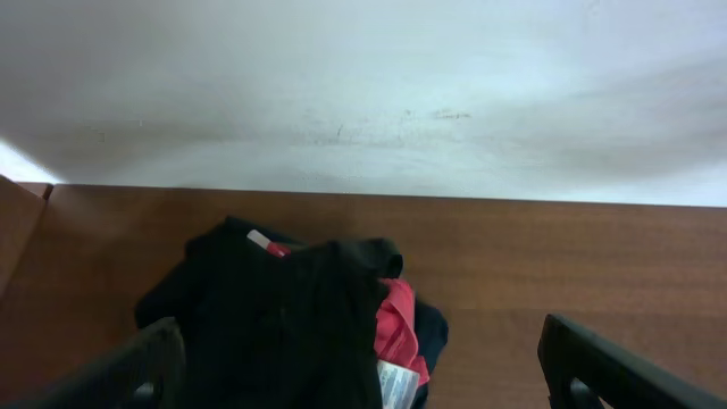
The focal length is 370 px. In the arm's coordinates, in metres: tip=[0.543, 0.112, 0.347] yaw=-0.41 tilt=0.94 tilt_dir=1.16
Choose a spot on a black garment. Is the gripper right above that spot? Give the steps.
Black garment: at (274, 314)
Going straight down, the gripper lands at: (360, 377)
Offset right in the picture ≈ -0.071 m
Offset up in the picture ≈ 0.045 m
Picture right, in the arm's axes = (cos(yaw), sin(yaw)) = (cos(-0.41), sin(-0.41)) = (0.917, -0.399)
Picture up, in the arm's axes = (-sin(yaw), cos(yaw)) = (0.399, 0.917)
Move = offset right × picture right + offset up × picture up = -0.071 × (0.917, -0.399) + 0.045 × (0.399, 0.917) = (-0.047, 0.070) m
Target = tip + move = (0.543, 0.112) + (-0.047, 0.070) = (0.496, 0.182) m
Distance to move = √((-0.047)² + 0.070²) = 0.084 m
Lined up (within 0.02 m)? 0.084 ≥ 0.02, so no
